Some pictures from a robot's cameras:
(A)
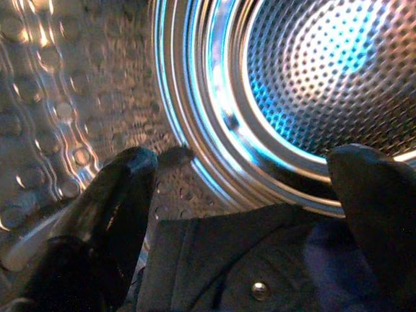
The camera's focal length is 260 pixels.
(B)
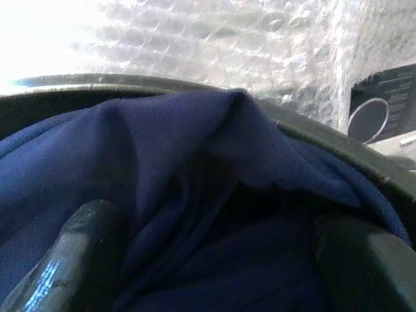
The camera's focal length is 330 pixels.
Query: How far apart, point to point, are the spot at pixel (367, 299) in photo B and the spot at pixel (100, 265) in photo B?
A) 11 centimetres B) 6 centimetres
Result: B
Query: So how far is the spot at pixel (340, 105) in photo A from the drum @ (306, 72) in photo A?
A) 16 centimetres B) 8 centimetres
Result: B
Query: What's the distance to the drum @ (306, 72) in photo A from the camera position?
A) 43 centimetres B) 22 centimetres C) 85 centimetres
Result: A
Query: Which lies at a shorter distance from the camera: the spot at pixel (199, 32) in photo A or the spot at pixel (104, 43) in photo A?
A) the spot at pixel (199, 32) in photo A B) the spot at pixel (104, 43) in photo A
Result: B
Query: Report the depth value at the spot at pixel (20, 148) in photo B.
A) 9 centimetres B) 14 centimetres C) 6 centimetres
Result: A
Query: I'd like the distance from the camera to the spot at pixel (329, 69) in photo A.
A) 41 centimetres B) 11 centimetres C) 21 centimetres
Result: A
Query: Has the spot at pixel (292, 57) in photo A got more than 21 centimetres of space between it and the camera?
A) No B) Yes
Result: B
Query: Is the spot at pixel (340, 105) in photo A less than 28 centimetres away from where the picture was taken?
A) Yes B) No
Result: B
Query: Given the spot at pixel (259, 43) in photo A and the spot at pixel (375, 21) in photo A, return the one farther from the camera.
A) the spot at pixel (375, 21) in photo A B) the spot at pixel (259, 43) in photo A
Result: B
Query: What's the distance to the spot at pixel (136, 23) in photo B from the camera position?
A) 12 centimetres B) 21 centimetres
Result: A
